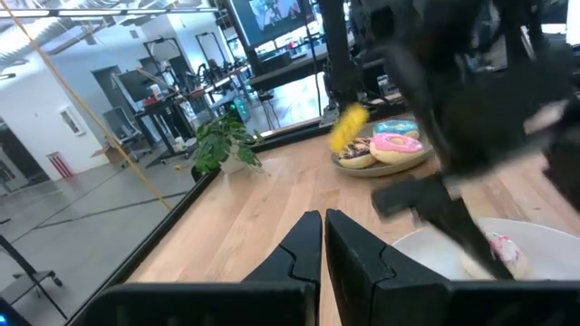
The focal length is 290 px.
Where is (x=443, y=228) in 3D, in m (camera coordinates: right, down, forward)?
(0.105, 0.044, 0.203)

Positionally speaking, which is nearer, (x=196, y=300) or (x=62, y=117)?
(x=196, y=300)

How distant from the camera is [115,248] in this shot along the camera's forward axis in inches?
97.50

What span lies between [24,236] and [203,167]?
4.223 metres

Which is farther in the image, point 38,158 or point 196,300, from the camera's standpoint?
point 38,158

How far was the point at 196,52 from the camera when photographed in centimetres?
467.3

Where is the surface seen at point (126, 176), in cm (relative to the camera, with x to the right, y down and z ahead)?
(-250.2, 15.5, 439.7)

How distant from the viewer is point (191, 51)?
4642 mm

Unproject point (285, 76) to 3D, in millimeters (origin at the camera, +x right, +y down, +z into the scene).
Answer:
(-30, -356, 1168)

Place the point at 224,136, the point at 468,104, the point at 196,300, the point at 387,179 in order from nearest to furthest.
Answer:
the point at 196,300 → the point at 468,104 → the point at 387,179 → the point at 224,136

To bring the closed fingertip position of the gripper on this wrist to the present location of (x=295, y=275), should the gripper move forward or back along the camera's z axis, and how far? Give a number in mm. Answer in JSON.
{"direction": "back", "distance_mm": 50}

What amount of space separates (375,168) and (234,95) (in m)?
4.136

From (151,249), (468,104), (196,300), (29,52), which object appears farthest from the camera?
(29,52)

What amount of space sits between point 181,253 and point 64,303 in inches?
87.20

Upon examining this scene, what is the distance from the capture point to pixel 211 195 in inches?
25.91

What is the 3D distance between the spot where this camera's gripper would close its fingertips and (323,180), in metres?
0.423

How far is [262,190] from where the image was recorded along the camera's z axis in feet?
1.912

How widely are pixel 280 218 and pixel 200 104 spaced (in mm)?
3973

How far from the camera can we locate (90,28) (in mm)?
4276

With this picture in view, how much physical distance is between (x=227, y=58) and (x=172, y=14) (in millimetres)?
1041

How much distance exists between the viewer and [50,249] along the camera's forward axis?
2.944 m

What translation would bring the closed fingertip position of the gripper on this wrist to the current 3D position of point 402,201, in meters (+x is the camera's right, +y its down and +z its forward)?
(0.068, 0.006, 0.097)

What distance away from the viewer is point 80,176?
495.1 cm

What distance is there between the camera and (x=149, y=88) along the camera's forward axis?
3946 millimetres

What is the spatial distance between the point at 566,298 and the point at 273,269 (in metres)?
0.046

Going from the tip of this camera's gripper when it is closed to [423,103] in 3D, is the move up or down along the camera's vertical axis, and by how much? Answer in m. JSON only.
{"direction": "up", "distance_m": 0.064}
